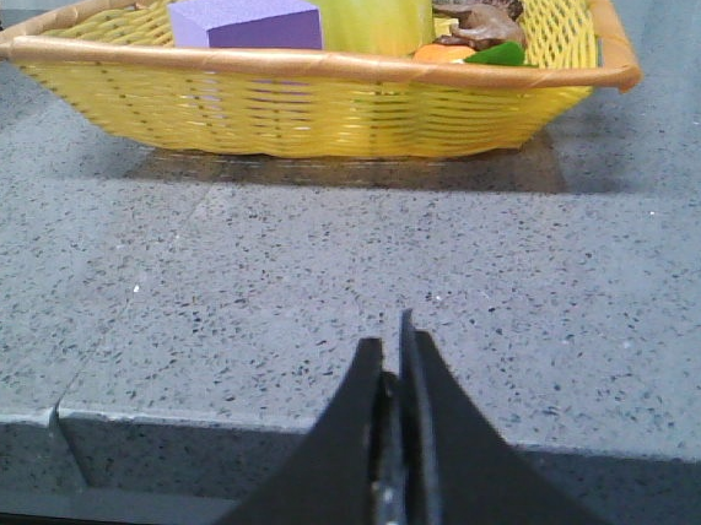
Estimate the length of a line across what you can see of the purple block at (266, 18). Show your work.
Actual size ≈ 7.8 cm
Endpoints: (171, 17), (319, 20)
Size in pixels = sqrt((319 - 171)^2 + (20 - 17)^2) = 148 px
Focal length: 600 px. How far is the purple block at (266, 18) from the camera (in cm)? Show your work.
Depth = focal length * actual size / size in pixels = 600 * 7.8 / 148 = 31.6 cm
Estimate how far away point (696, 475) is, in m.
0.171
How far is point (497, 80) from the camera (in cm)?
25.6
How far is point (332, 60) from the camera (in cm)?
25.6
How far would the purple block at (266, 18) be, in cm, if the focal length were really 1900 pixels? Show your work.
Depth = focal length * actual size / size in pixels = 1900 * 7.8 / 148 = 100.1 cm
